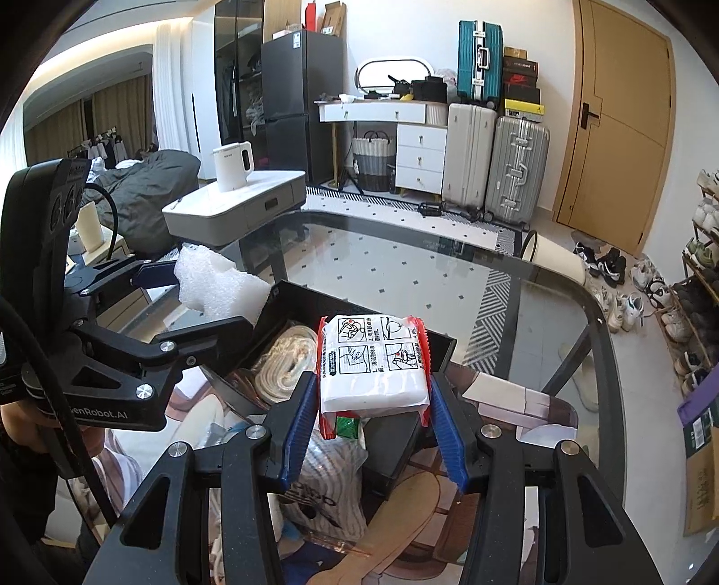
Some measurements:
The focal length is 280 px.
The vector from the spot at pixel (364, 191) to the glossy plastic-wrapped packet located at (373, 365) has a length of 215.0cm.
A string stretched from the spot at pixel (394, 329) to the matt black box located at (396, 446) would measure 13.3cm.
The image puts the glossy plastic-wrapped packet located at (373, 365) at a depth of 11.1cm.
